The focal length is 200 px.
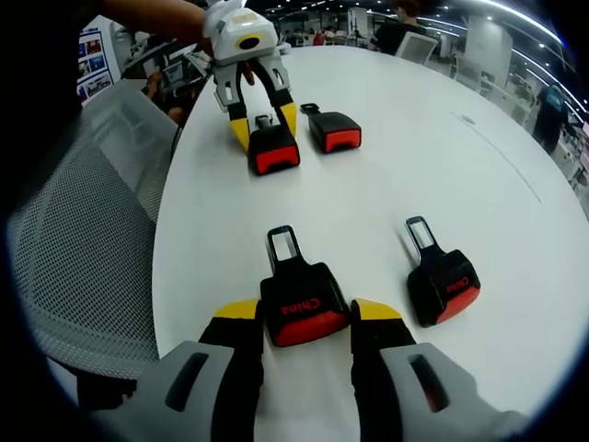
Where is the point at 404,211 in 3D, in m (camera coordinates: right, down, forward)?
(0.097, -0.006, 0.163)

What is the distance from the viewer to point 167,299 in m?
0.132

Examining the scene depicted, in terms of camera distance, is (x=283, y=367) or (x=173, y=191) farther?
(x=173, y=191)

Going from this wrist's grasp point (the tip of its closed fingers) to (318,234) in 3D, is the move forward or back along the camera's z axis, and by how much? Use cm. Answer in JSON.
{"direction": "forward", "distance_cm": 3.3}

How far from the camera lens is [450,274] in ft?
0.324

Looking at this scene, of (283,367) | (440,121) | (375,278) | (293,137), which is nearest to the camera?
(283,367)

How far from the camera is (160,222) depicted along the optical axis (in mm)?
186

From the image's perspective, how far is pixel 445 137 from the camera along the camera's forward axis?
234mm

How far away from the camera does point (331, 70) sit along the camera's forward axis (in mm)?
494

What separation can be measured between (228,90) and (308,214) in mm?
193

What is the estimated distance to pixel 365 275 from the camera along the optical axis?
0.134m

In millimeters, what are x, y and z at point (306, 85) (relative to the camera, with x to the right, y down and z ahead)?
(15, -326, 398)

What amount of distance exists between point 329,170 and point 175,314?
204 mm

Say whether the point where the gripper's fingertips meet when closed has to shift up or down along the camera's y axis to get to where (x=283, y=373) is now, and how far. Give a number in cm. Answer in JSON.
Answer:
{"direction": "down", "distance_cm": 4.1}

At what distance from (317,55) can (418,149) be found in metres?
0.933

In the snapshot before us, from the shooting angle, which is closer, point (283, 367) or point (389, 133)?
point (283, 367)

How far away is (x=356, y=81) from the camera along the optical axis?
0.405m

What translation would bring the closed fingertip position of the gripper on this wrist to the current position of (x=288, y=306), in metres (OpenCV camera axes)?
(-0.011, -0.011, -0.020)

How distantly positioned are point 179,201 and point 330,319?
0.208m

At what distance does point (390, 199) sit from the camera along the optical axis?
17.2cm

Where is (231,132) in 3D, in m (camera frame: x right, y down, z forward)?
(-0.111, -0.140, 0.282)

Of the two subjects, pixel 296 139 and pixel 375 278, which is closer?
pixel 375 278

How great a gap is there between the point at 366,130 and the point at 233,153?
0.189 m

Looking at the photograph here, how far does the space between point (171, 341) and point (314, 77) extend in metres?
0.611

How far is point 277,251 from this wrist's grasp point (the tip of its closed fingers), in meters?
0.049

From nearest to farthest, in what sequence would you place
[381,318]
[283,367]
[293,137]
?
[381,318] < [283,367] < [293,137]

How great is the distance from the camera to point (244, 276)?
143mm
